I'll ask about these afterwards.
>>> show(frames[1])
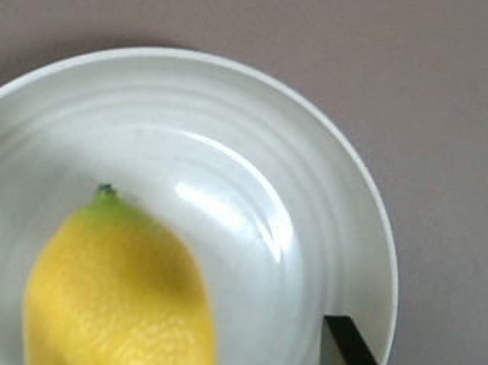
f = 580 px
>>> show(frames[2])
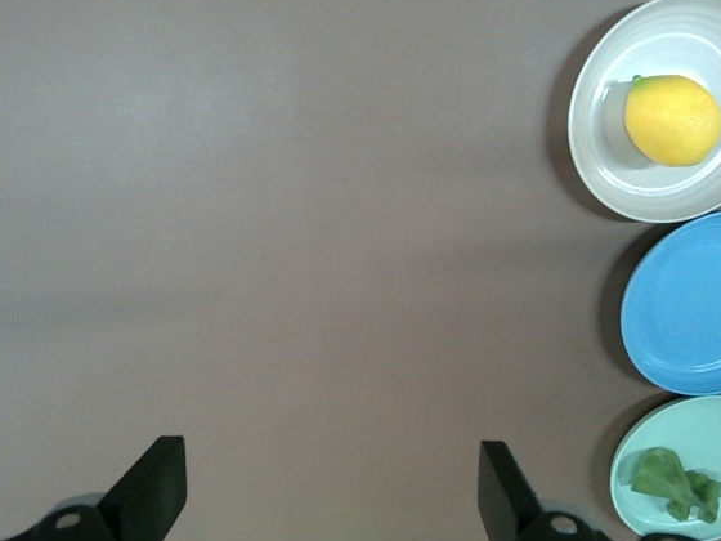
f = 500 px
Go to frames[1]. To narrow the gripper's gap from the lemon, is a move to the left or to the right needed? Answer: Left.
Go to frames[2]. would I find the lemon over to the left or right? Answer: Right.
